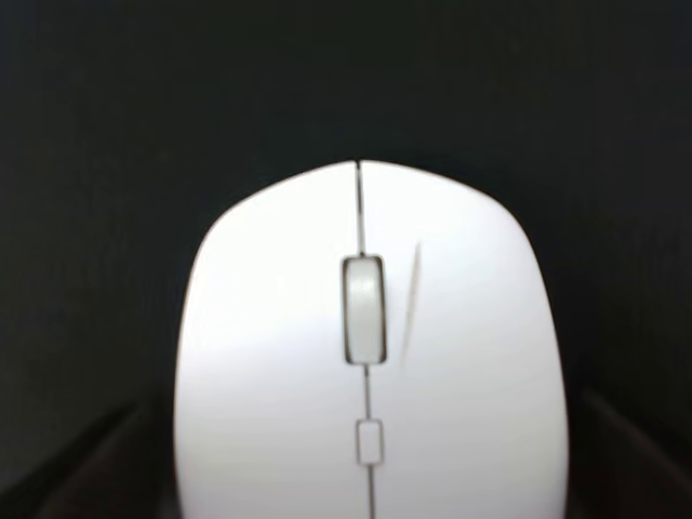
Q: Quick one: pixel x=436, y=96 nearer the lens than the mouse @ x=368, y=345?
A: No.
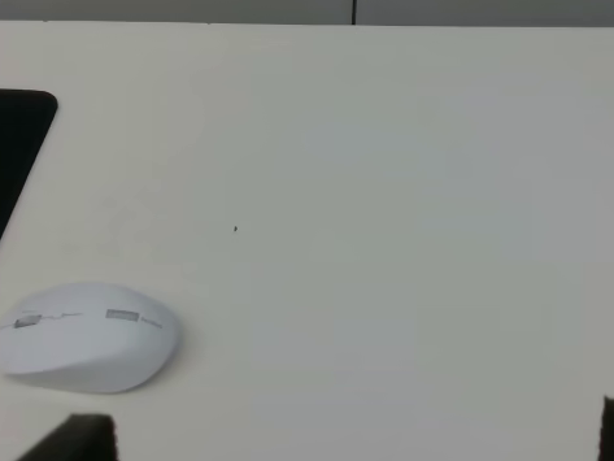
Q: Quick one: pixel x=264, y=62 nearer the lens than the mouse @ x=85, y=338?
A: No.
